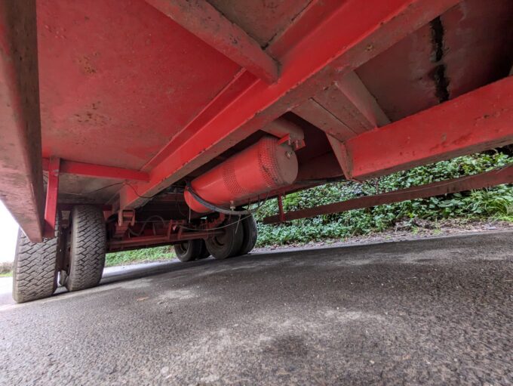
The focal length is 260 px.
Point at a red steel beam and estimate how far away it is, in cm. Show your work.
Location: (98, 171)
Edge pixels: (43, 164), (148, 177)
Size in pixels = sqrt((148 - 43)^2 + (177 - 164)^2) = 106 px
Physical size ≈ 76.4 cm
Distance = focal length * physical size / size in pixels = 260 * 76.4 / 106 = 187.4 cm
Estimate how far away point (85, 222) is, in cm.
236.0
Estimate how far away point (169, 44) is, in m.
1.05
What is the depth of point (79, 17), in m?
0.95
